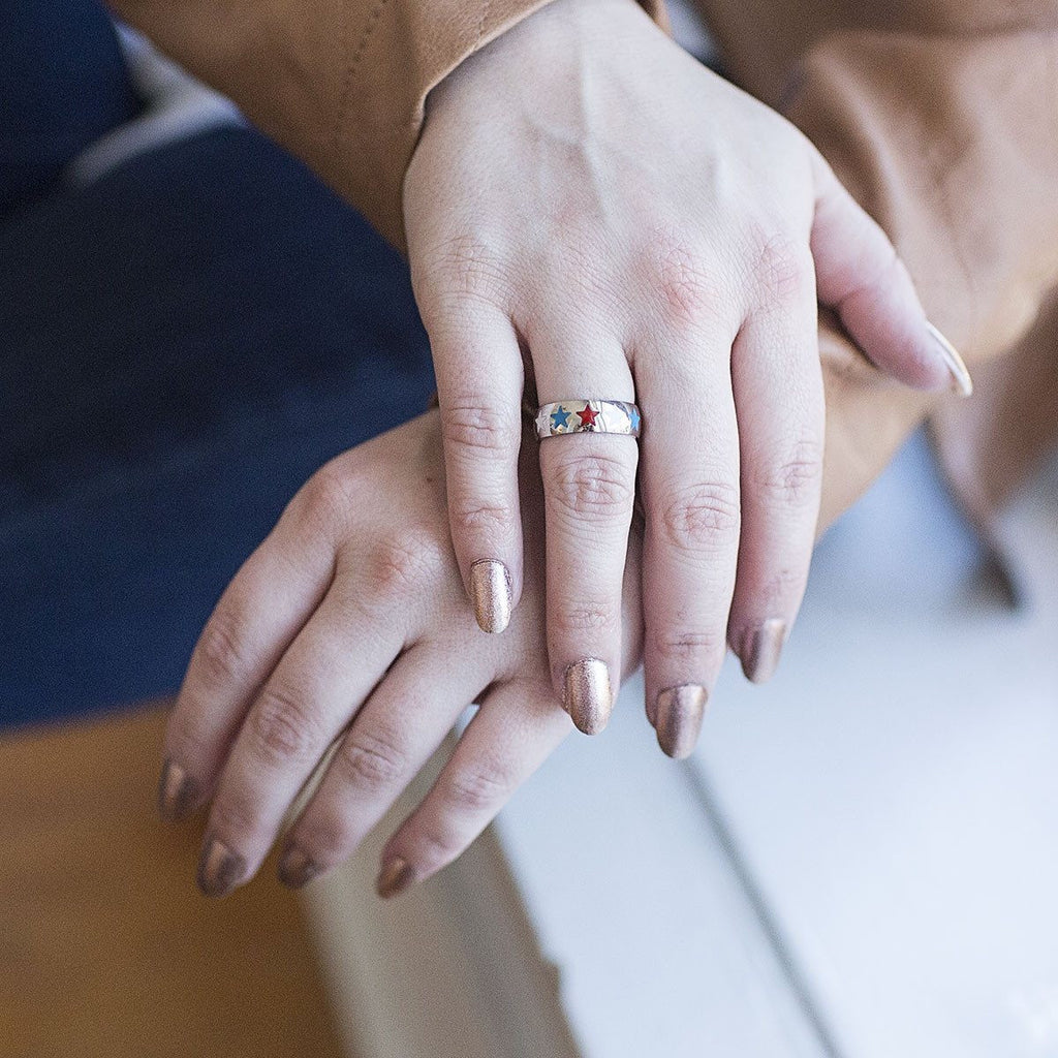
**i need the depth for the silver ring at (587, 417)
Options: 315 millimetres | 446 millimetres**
315 millimetres

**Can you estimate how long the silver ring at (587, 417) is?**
20 millimetres

